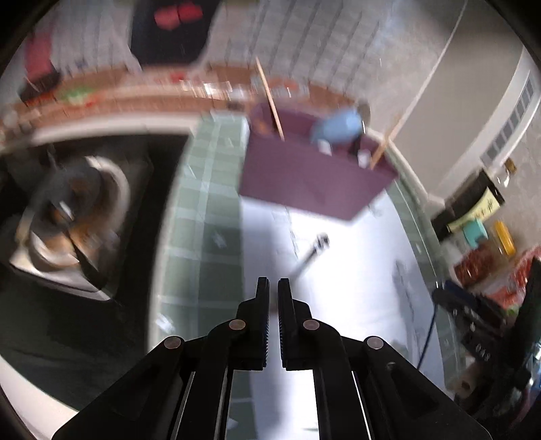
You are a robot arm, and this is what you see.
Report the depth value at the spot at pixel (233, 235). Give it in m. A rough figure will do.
0.23 m

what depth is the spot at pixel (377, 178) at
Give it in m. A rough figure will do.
0.22 m

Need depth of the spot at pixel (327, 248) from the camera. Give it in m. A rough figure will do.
0.26 m

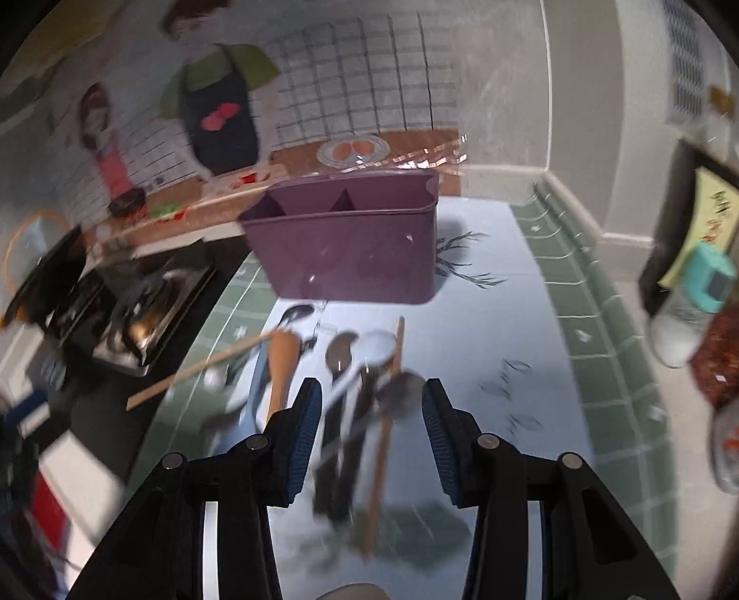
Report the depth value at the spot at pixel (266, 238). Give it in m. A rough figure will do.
0.27 m

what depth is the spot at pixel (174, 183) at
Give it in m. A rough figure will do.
0.50 m

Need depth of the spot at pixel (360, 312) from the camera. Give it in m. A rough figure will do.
0.29 m

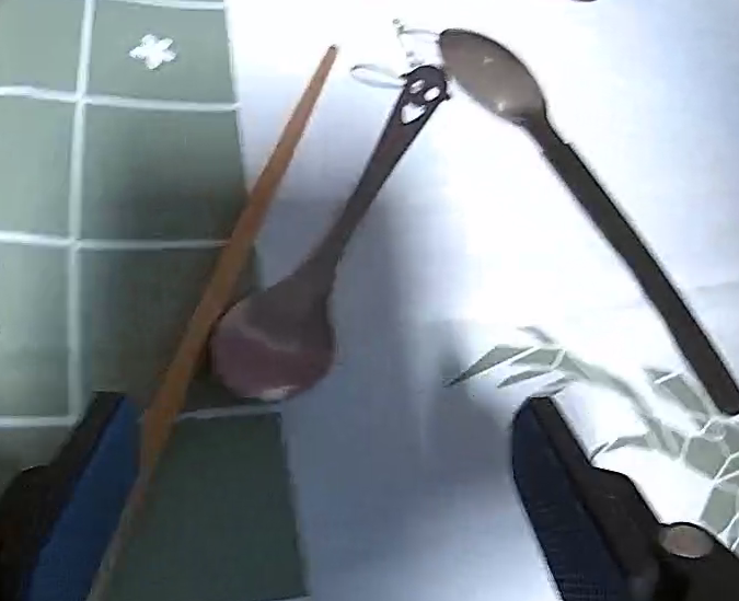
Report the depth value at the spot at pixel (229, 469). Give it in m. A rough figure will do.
0.15 m

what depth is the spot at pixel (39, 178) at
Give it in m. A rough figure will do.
0.17 m

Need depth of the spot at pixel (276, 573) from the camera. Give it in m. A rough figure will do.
0.14 m

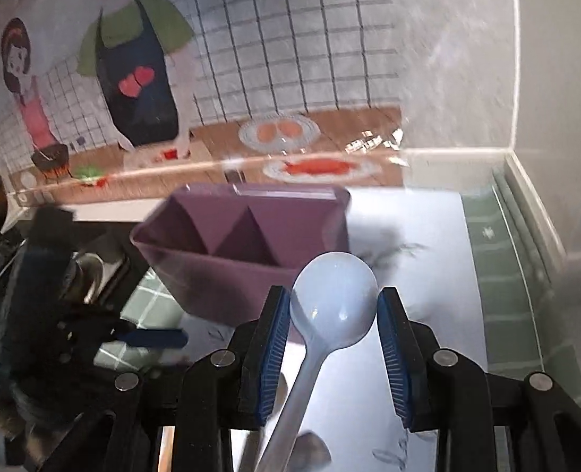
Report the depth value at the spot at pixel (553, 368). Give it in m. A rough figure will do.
0.18 m

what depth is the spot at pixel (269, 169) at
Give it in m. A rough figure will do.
0.46 m

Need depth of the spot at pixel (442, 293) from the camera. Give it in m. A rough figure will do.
0.28 m

